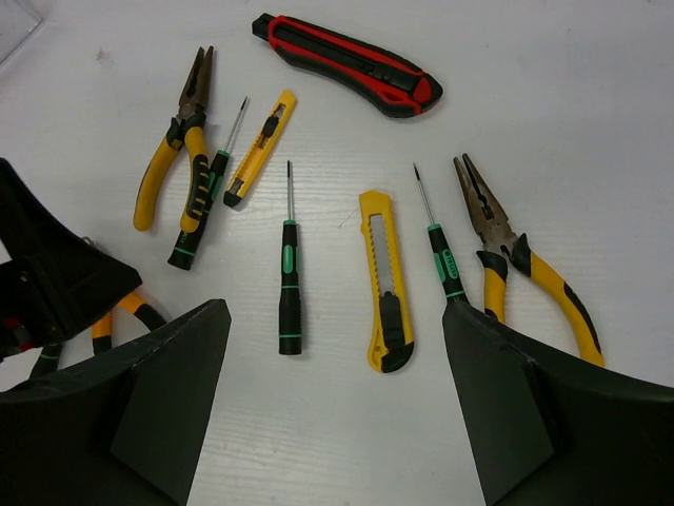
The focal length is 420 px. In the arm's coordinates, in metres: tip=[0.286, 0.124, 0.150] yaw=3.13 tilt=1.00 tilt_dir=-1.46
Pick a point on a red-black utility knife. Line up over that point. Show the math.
Red-black utility knife: at (403, 92)
Spot straight below the gripper: (376, 307)
Offset right in the image ≈ 0.023 m
Offset up in the image ≈ 0.150 m
Image right, in the arm's axes = (cos(yaw), sin(yaw)) = (cos(3.13), sin(3.13)) = (-1.000, 0.012)
Image up, in the arm's axes = (-sin(yaw), cos(yaw)) = (-0.012, -1.000)
Move = offset right × image right + offset up × image up = 0.023 × (-1.000, 0.012) + 0.150 × (-0.012, -1.000) = (-0.025, -0.150) m
Goal = tip + move = (0.286, 0.124) + (-0.025, -0.150) = (0.261, -0.026) m
Distance to move = √((-0.025)² + (-0.150)²) = 0.152 m
Lined up before the move (within 0.02 m)? 0.152 ≥ 0.02, so no
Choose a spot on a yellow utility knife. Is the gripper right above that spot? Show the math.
Yellow utility knife: at (392, 345)
Spot straight below the gripper: (376, 307)
Offset right in the image ≈ 0.010 m
Offset up in the image ≈ -0.025 m
Image right, in the arm's axes = (cos(yaw), sin(yaw)) = (cos(3.13), sin(3.13)) = (-1.000, 0.012)
Image up, in the arm's axes = (-sin(yaw), cos(yaw)) = (-0.012, -1.000)
Move = offset right × image right + offset up × image up = 0.010 × (-1.000, 0.012) + (-0.025) × (-0.012, -1.000) = (-0.010, 0.025) m
Goal = tip + move = (0.286, 0.124) + (-0.010, 0.025) = (0.276, 0.149) m
Distance to move = √((-0.010)² + 0.025²) = 0.027 m
Lined up (within 0.02 m)? 0.027 ≥ 0.02, so no
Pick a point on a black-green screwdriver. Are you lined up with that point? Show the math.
Black-green screwdriver: at (291, 305)
Spot straight below the gripper: (376, 307)
Offset right in the image ≈ -0.059 m
Offset up in the image ≈ 0.002 m
Image right, in the arm's axes = (cos(yaw), sin(yaw)) = (cos(3.13), sin(3.13)) = (-1.000, 0.012)
Image up, in the arm's axes = (-sin(yaw), cos(yaw)) = (-0.012, -1.000)
Move = offset right × image right + offset up × image up = -0.059 × (-1.000, 0.012) + 0.002 × (-0.012, -1.000) = (0.059, -0.003) m
Goal = tip + move = (0.286, 0.124) + (0.059, -0.003) = (0.345, 0.121) m
Distance to move = √(0.059² + (-0.003)²) = 0.059 m
Lined up (within 0.02 m)? 0.059 ≥ 0.02, so no
